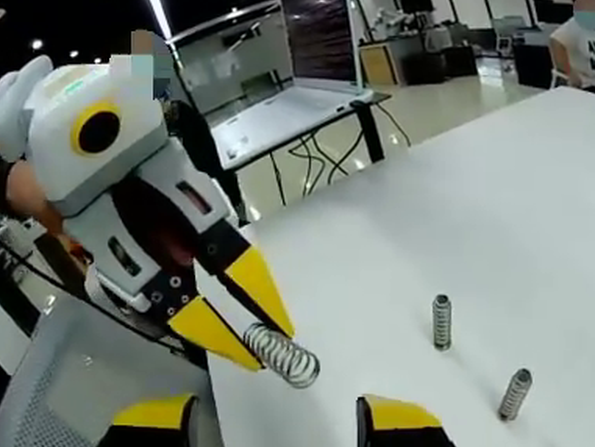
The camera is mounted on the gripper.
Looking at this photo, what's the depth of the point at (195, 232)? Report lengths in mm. 165 mm.
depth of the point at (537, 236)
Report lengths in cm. 32 cm.
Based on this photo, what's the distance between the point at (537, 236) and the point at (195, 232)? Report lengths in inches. 15 in.
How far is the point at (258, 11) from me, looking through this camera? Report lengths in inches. 201 in.
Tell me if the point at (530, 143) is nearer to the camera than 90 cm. Yes.
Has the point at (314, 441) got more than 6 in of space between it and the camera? Yes.
